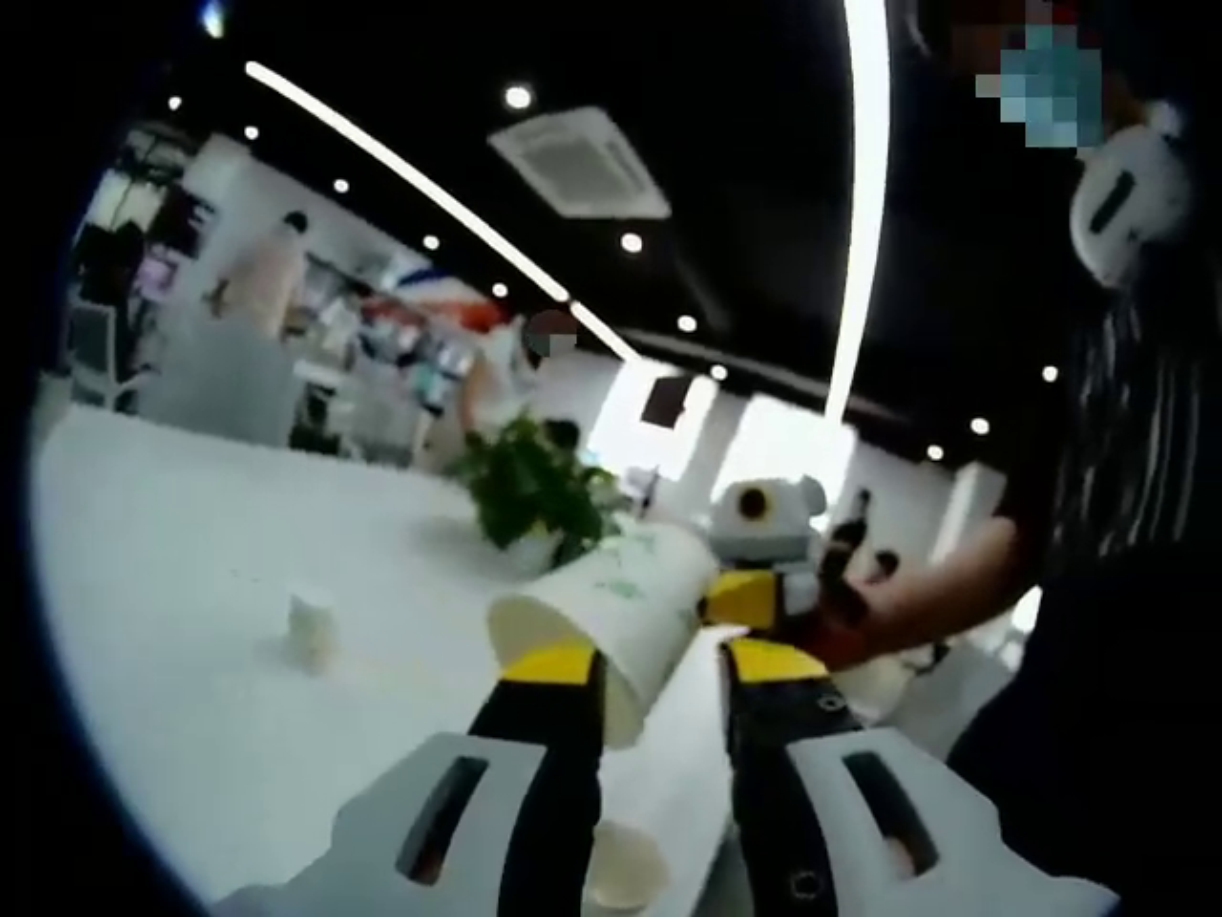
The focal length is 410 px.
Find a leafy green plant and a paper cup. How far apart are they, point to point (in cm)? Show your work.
Leafy green plant: pixel (527, 486), depth ≈ 71.9 cm
Paper cup: pixel (625, 597), depth ≈ 13.2 cm
Gap across the image ≈ 21.9 cm
Depth gap = 71.9 − 13.2 = 58.7 cm
Distance = √(gap across the image² + depth gap²) = √(21.9² + 58.7²) = 62.7 cm
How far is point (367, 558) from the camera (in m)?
0.543
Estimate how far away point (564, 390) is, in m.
6.128
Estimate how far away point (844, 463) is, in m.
5.151
